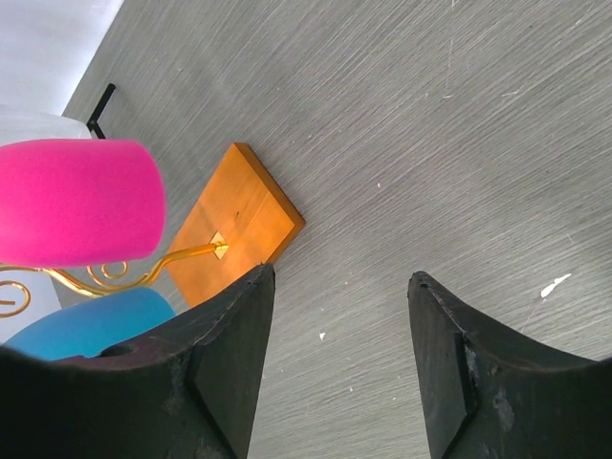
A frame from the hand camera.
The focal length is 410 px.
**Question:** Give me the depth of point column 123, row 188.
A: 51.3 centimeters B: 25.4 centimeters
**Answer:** B

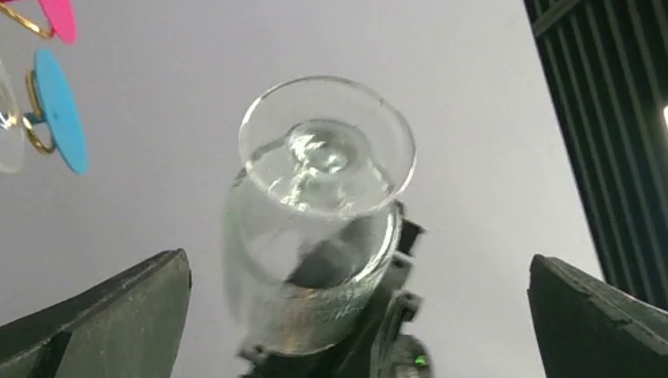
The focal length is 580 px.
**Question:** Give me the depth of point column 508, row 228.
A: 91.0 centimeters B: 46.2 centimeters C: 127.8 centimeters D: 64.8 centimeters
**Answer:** A

